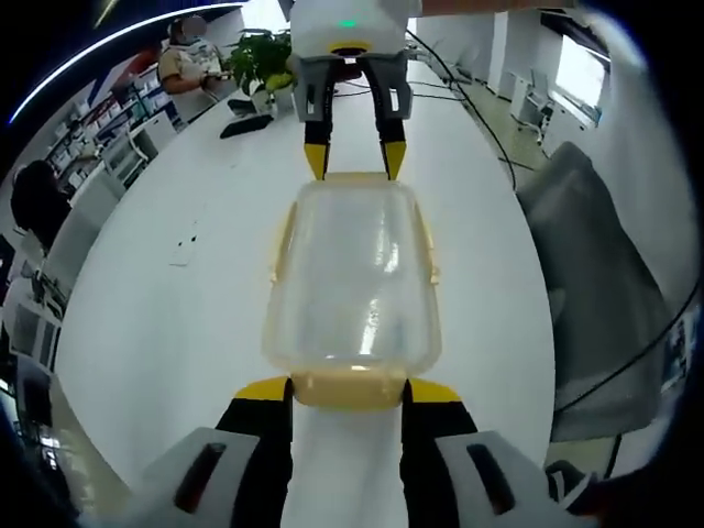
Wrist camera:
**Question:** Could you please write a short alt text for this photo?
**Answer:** Two grippers meet at opposite ends of a clear-topped container above a table in an office.

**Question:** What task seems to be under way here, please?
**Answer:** Handling a lidded container with two grippers

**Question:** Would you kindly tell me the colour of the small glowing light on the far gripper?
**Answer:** Green

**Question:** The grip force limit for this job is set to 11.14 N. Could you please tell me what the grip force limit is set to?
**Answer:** 11.14 N

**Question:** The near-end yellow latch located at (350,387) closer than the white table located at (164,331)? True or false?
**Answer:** True

